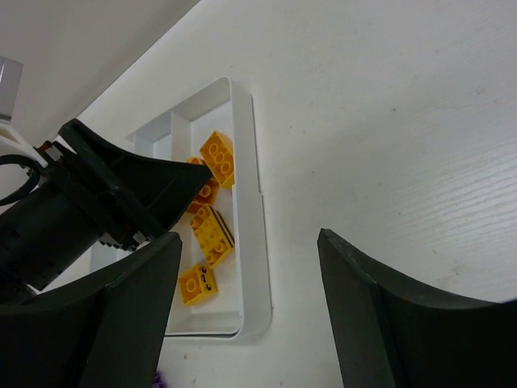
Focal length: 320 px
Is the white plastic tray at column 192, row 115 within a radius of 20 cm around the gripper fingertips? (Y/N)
N.
